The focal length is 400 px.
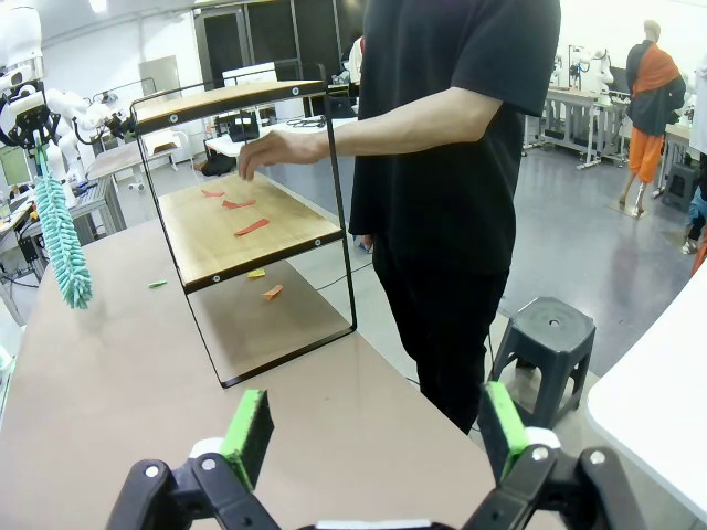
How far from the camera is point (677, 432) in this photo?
329 mm

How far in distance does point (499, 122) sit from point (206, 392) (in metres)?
0.550

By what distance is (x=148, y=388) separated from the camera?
1.639 ft

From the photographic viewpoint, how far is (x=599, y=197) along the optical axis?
2.847 metres

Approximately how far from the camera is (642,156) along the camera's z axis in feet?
7.335

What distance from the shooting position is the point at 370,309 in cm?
201.5

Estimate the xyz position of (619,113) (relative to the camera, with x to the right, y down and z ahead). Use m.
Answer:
(2.868, -1.766, 3.390)

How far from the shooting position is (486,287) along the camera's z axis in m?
0.651

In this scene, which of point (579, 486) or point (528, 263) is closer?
point (579, 486)

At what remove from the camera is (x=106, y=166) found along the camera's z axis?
2.017 meters

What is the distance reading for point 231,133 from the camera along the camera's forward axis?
6.425ft

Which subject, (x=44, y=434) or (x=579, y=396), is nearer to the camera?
(x=44, y=434)

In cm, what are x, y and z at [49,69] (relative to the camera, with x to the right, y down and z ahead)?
(-433.6, -293.6, 385.7)

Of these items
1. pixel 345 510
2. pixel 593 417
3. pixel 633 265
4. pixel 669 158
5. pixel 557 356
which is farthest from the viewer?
pixel 669 158

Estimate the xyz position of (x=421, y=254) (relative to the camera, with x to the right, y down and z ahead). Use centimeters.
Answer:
(10.9, -3.5, 64.8)

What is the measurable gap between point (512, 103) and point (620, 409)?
0.395 m

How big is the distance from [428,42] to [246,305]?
50.4 cm

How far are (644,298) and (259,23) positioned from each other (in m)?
6.783

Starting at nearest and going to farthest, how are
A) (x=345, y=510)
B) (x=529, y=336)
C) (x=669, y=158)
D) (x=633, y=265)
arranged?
(x=345, y=510) → (x=529, y=336) → (x=633, y=265) → (x=669, y=158)

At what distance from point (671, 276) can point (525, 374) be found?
4.469 ft

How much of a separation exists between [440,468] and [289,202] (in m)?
0.430

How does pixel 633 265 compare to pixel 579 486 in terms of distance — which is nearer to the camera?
pixel 579 486

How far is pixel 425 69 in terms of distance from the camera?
0.512 m
